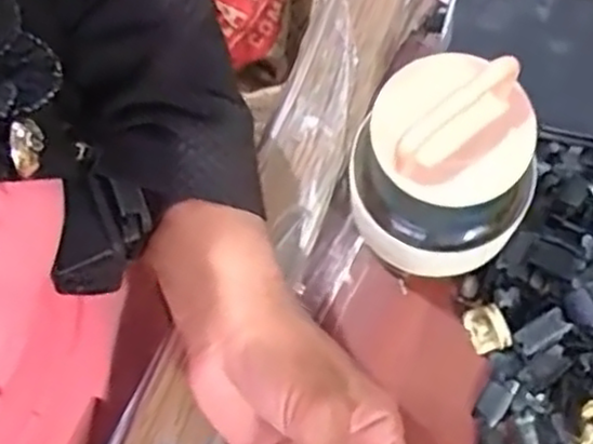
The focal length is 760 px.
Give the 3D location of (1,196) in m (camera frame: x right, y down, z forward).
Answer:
(-0.089, -0.008, 0.238)

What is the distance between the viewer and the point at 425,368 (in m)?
0.360

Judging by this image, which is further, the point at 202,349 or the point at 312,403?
the point at 202,349

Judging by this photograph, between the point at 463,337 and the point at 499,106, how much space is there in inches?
5.12

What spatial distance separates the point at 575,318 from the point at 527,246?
0.039 meters

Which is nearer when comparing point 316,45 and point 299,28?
point 316,45

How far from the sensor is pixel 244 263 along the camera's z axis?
30.9cm

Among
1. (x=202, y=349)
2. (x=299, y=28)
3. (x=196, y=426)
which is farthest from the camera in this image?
(x=299, y=28)

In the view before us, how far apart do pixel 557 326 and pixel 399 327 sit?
0.075 meters

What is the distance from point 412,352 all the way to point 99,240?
0.154m

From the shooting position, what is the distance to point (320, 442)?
0.269 m

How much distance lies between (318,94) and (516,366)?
16.6cm

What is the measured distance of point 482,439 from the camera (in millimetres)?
345

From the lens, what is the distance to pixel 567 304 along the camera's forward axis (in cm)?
33.8

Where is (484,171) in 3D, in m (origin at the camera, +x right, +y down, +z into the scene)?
(0.067, -0.018, 0.269)

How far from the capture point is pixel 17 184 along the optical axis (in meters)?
0.245

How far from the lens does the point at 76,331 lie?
14.12 inches

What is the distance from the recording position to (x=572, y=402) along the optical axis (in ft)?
1.094

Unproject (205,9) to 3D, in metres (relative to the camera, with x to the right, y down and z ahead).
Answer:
(-0.042, -0.099, 0.357)

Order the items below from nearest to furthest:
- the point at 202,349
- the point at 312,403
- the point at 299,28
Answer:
the point at 312,403 → the point at 202,349 → the point at 299,28

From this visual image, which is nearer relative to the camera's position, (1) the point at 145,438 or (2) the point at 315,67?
(1) the point at 145,438

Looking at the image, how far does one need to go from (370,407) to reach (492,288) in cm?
9.8

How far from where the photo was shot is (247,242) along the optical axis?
1.028 feet
